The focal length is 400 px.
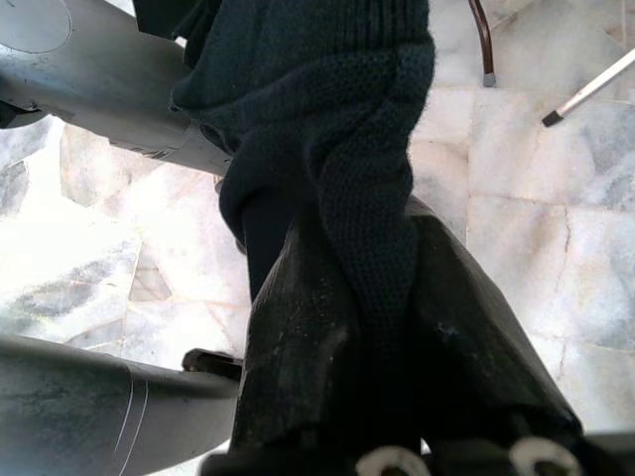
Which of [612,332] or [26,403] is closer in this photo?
[26,403]

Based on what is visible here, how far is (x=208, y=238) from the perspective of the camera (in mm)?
891

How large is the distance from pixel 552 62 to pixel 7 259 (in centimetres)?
133.8

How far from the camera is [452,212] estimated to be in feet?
2.742

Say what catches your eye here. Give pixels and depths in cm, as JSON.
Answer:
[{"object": "knit", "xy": [337, 119], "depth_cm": 6.2}]

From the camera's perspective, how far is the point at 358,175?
0.197 ft

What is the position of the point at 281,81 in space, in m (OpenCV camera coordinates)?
(-0.007, -0.027, 0.073)

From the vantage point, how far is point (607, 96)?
86.9 cm

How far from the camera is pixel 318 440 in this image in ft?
0.222

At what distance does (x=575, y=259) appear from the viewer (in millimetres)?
779

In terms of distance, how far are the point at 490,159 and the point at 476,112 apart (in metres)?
0.117

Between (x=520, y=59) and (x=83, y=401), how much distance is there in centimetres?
103.7

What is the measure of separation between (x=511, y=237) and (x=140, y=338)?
2.610ft

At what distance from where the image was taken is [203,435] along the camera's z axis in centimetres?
31.9

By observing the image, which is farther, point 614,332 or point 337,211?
point 614,332

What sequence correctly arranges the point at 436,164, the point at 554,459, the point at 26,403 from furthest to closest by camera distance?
the point at 436,164
the point at 26,403
the point at 554,459

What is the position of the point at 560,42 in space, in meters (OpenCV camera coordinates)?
(0.552, -0.438, 0.918)

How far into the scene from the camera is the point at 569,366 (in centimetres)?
72.6
